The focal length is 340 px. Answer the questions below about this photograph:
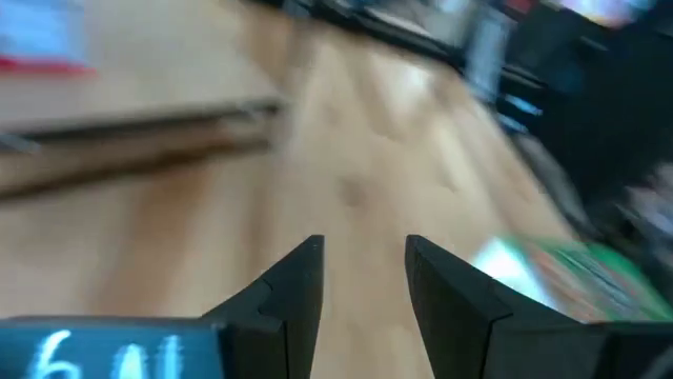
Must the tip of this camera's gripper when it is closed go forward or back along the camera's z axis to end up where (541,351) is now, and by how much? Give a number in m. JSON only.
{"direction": "back", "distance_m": 0.062}

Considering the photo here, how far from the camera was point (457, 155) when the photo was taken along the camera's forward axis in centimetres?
39.7

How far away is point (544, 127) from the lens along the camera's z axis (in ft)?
2.35

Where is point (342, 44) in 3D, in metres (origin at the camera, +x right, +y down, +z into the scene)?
(0.006, -0.231, 0.531)

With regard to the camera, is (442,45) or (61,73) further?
(442,45)

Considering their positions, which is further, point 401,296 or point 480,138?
point 480,138

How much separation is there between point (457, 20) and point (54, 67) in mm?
653

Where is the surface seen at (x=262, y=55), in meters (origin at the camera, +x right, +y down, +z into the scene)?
(-0.092, -0.166, 0.411)

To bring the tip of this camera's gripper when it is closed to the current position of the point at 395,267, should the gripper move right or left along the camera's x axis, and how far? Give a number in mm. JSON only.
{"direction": "right", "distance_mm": 30}

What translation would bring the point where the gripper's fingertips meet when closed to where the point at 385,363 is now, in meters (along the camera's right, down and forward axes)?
(0.016, 0.076, 0.080)

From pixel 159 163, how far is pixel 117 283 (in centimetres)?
9.4

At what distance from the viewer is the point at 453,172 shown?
366mm

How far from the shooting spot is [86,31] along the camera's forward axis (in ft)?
0.79

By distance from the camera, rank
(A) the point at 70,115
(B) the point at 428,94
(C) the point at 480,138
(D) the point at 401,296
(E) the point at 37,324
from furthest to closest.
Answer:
(B) the point at 428,94, (C) the point at 480,138, (D) the point at 401,296, (A) the point at 70,115, (E) the point at 37,324

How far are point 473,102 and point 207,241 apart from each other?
48.2 cm

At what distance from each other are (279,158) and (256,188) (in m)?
0.04

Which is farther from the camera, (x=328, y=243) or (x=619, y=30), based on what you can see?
(x=619, y=30)

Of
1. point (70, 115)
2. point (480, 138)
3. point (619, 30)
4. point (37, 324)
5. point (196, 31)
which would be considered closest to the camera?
point (37, 324)

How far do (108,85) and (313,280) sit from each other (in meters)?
0.20

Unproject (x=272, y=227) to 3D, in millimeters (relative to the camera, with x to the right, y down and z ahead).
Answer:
(-44, 24, 231)

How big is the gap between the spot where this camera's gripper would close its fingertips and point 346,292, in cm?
11.3

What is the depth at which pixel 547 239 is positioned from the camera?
1.095 ft

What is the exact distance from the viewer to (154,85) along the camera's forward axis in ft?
0.72

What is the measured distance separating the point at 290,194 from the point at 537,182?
0.32 meters

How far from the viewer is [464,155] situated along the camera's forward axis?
0.40m

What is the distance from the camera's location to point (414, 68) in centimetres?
56.6

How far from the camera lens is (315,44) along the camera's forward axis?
0.49m
